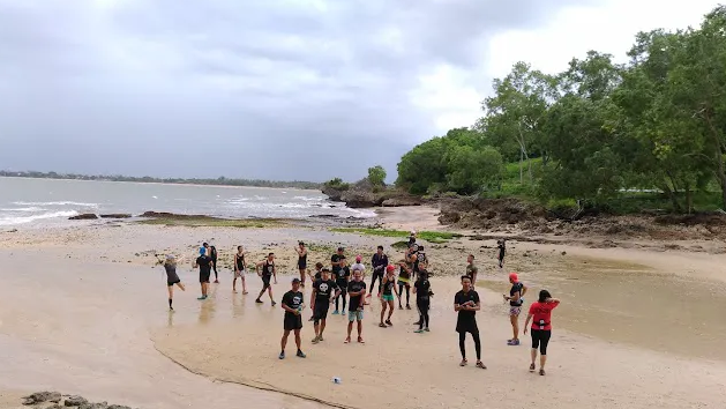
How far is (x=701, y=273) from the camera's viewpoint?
2139 cm

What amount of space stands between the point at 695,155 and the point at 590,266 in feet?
48.4

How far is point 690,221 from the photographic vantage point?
3106 centimetres

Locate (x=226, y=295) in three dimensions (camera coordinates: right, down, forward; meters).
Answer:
(-4.32, 2.88, 16.41)

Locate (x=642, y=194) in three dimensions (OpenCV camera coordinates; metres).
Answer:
(22.74, -0.79, 42.11)

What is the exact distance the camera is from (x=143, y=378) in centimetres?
905

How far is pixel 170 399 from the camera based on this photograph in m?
8.14

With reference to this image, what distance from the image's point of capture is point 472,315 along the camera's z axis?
999cm

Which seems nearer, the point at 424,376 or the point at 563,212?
the point at 424,376

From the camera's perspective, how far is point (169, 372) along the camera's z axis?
9381mm

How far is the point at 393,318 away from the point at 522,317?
11.9 feet

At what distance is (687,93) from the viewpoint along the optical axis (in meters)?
29.3

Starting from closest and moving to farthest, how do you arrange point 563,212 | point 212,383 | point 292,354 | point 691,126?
point 212,383 < point 292,354 < point 691,126 < point 563,212

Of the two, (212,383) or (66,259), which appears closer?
(212,383)

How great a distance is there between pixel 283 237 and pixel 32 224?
2163 cm

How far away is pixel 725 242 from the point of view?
27453mm

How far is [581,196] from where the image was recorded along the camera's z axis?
120ft

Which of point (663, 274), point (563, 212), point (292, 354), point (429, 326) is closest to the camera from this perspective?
point (292, 354)

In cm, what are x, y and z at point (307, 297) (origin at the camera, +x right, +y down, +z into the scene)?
(-179, 300, 1671)

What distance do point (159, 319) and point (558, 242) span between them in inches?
989

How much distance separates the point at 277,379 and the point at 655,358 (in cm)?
767

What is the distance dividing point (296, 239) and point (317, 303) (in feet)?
73.9
